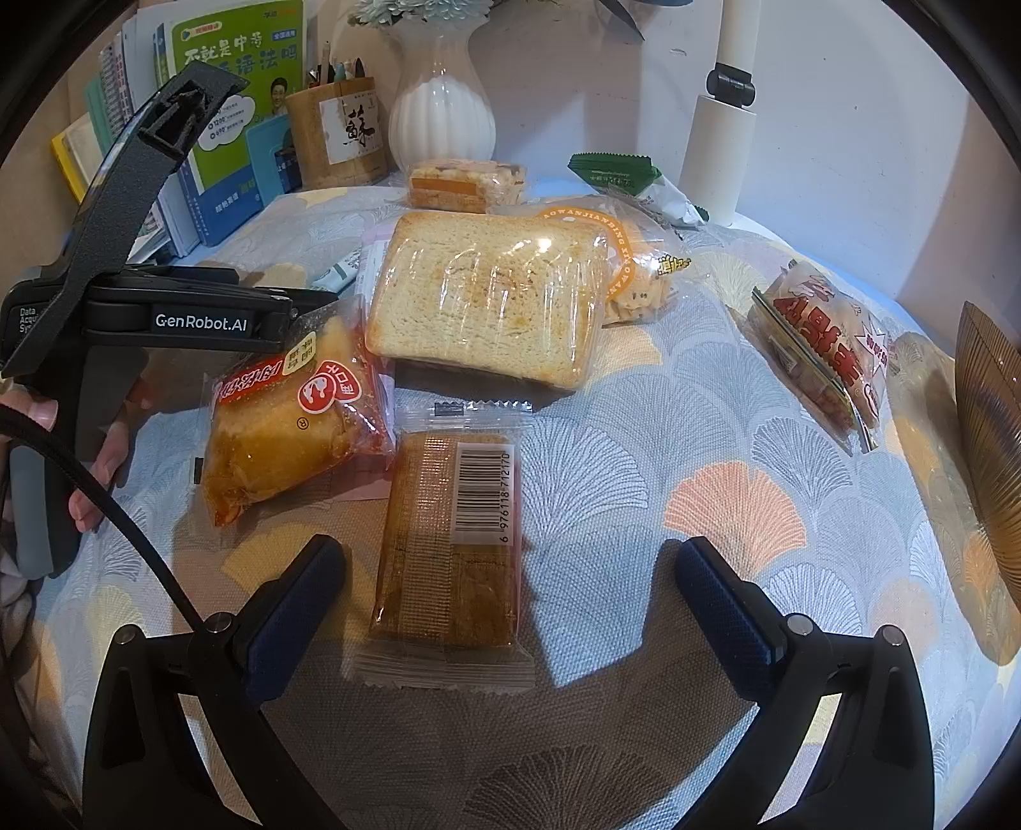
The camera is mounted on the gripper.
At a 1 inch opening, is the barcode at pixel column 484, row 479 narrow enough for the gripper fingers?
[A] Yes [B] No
A
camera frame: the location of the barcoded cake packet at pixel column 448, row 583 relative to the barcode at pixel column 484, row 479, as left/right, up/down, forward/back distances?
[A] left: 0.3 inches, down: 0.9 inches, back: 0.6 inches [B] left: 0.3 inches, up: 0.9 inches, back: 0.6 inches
A
